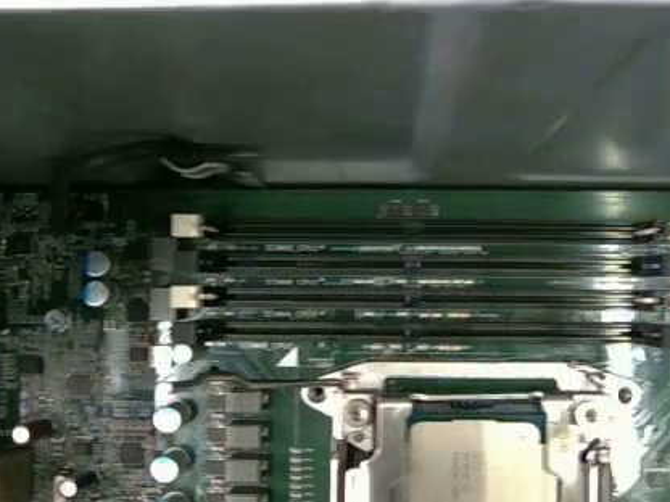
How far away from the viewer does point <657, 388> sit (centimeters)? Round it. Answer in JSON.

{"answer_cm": 19}

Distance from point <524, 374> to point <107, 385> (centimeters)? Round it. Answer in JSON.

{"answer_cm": 13}

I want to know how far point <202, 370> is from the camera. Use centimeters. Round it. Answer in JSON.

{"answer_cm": 20}

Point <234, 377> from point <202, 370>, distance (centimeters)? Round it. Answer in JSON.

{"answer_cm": 1}

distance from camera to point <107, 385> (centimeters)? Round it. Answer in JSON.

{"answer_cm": 20}

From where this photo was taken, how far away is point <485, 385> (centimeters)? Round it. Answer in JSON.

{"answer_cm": 19}

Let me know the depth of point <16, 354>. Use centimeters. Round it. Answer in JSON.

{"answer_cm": 20}

